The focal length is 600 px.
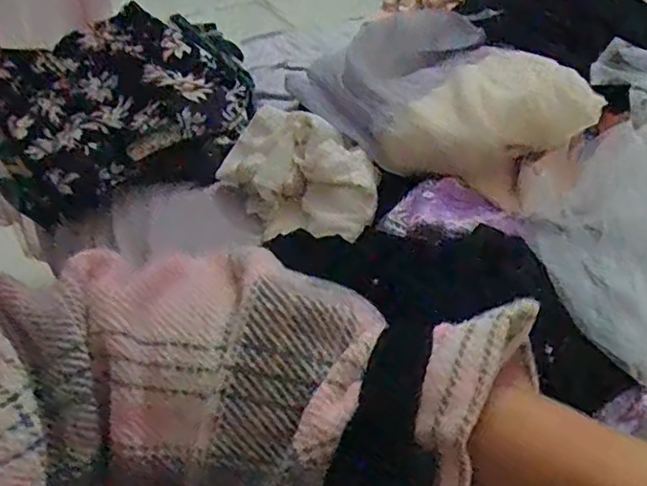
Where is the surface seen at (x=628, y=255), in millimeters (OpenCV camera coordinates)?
(331, 14, 639)

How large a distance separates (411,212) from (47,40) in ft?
2.551

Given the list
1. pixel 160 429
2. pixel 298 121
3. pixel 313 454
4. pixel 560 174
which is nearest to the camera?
pixel 313 454

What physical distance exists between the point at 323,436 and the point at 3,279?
129mm

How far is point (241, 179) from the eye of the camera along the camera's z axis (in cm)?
85.1

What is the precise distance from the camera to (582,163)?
2.277ft

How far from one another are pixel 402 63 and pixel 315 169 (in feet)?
0.757

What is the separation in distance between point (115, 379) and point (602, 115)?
670 mm

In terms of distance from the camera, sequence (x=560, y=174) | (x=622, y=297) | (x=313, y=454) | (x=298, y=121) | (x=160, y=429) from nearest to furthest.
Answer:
(x=313, y=454), (x=160, y=429), (x=622, y=297), (x=560, y=174), (x=298, y=121)

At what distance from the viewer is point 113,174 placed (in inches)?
32.95

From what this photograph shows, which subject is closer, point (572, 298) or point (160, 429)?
point (160, 429)

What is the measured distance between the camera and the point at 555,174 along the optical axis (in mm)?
702

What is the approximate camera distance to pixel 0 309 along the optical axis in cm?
20.9

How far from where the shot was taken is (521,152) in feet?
2.360

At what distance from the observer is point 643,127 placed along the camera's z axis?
0.690m

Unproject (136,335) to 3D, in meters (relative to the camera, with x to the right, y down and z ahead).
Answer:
(-0.068, 0.033, 0.217)

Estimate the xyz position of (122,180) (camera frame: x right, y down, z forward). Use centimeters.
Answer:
(-28.2, -8.8, 84.5)

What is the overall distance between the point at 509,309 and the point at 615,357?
471mm

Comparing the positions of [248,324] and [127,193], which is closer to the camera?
[248,324]

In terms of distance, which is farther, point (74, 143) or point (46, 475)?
point (74, 143)

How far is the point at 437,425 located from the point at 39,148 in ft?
2.682

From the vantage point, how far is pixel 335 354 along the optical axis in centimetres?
20.6

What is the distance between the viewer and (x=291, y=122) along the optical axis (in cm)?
84.3
